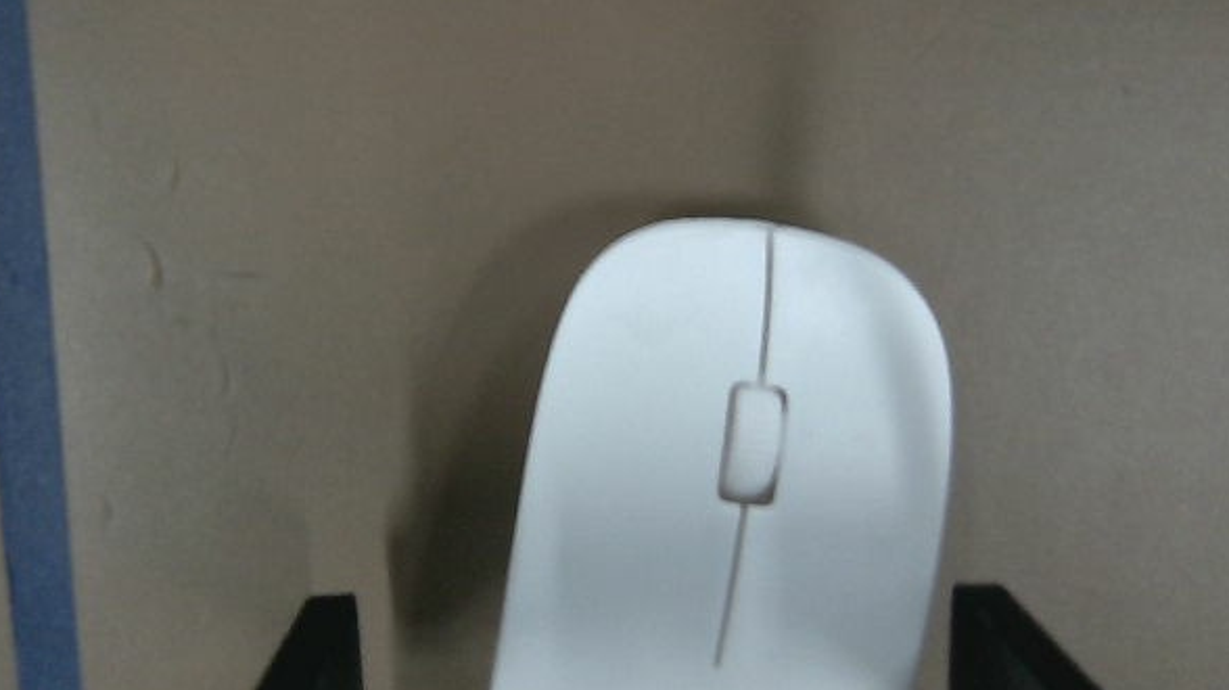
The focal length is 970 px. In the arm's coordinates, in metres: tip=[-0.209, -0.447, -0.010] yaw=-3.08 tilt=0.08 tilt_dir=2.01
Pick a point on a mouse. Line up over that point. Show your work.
Mouse: at (724, 565)
Spot straight below the gripper: (650, 618)
Offset right in the image ≈ 0.007 m
Offset up in the image ≈ 0.024 m
Image right, in the arm's axes = (cos(yaw), sin(yaw)) = (cos(-3.08), sin(-3.08)) = (-0.998, -0.062)
Image up, in the arm's axes = (-sin(yaw), cos(yaw)) = (0.062, -0.998)
Move = offset right * image right + offset up * image up = 0.007 * (-0.998, -0.062) + 0.024 * (0.062, -0.998) = (-0.005, -0.024) m
Goal = tip + move = (-0.209, -0.447) + (-0.005, -0.024) = (-0.214, -0.471) m
Distance to move = sqrt((-0.005)^2 + (-0.024)^2) = 0.025 m
Lined up to begin with (within 0.02 m)? 0.025 >= 0.02, so no
